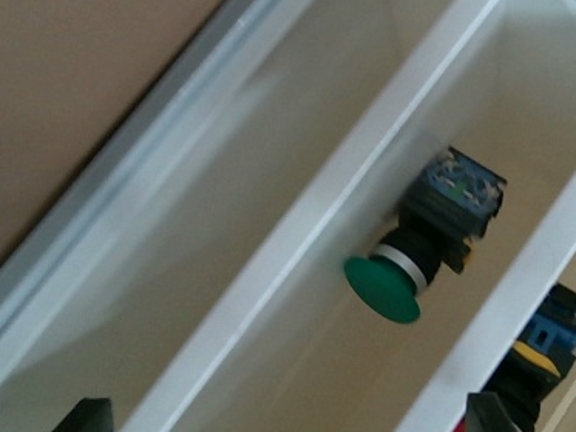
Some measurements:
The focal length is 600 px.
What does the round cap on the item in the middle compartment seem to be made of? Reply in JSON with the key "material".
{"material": "plastic"}

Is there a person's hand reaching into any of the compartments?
No, there is no hand in any of the compartments.

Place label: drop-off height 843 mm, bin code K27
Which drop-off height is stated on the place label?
The stated drop-off height is 843 mm.

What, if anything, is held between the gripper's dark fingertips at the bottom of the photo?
The gripper isn't holding anything.

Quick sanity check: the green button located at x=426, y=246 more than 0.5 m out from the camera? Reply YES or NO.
NO

